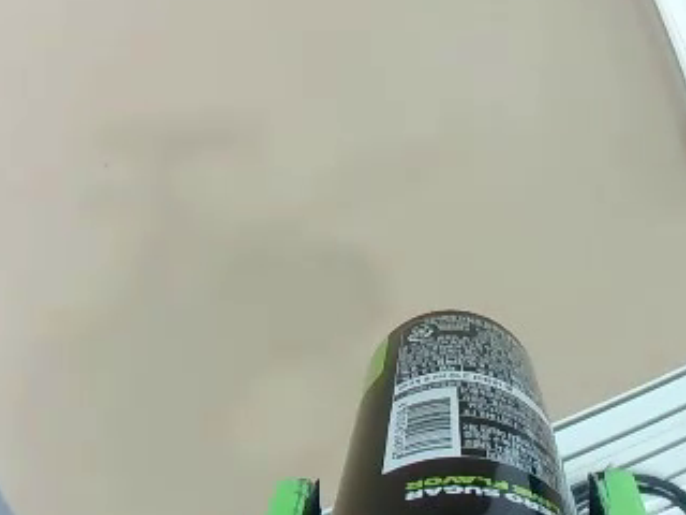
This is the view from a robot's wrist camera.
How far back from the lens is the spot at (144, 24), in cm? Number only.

42.2

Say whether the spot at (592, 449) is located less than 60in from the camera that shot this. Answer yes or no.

Yes

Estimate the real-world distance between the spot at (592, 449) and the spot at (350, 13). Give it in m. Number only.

0.415

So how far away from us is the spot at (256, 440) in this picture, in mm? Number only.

470

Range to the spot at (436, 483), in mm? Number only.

130

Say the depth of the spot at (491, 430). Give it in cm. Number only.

15.0

